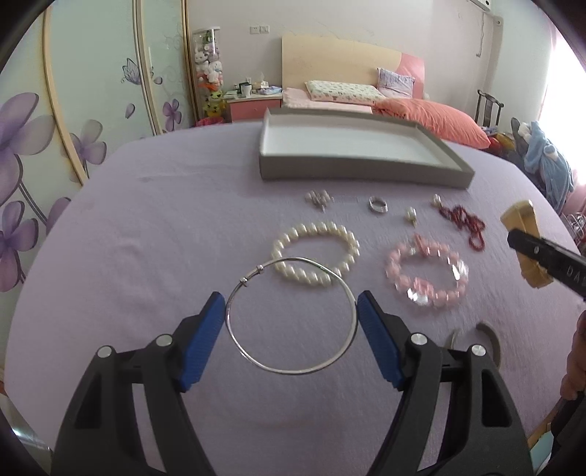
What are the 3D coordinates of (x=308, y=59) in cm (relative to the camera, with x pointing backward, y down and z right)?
(-157.3, -164.2, 15.0)

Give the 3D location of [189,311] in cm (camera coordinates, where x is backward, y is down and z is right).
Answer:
(-15.5, 5.6, -7.9)

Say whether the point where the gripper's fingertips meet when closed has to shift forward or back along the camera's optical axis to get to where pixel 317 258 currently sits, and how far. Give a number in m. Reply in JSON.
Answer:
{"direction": "forward", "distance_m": 0.061}

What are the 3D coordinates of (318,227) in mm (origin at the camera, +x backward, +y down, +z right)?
(-210, -11, 25)

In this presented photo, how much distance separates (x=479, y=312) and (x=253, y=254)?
0.729ft

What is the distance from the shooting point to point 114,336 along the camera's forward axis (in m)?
0.13

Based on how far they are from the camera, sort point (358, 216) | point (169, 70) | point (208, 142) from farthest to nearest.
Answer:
point (169, 70)
point (208, 142)
point (358, 216)

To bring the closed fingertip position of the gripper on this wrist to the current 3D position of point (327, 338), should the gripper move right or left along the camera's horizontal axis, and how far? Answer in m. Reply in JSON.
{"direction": "right", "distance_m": 0.025}

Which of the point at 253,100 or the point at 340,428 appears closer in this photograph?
the point at 340,428

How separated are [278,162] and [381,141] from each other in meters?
0.23

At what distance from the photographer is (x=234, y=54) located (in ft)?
4.99

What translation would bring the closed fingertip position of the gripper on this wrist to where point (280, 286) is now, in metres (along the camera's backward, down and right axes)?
(-0.043, 0.002, -0.009)

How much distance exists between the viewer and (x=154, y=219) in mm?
222

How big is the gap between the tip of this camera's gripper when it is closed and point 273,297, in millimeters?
40

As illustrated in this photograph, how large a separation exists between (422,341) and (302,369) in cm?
9.2

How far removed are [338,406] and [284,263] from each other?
0.12m

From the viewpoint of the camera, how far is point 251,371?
12.9cm

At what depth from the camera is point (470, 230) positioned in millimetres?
219

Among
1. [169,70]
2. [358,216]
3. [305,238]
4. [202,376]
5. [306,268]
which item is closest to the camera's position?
[202,376]

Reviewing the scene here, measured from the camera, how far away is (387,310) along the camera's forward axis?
15.8 cm

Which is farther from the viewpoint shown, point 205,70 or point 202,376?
point 205,70

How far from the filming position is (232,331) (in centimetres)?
14.8

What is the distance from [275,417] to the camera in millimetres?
108

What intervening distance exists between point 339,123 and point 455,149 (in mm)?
296

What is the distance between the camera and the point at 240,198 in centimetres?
24.4

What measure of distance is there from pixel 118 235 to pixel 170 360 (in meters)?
0.22

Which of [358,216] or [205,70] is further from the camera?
[205,70]
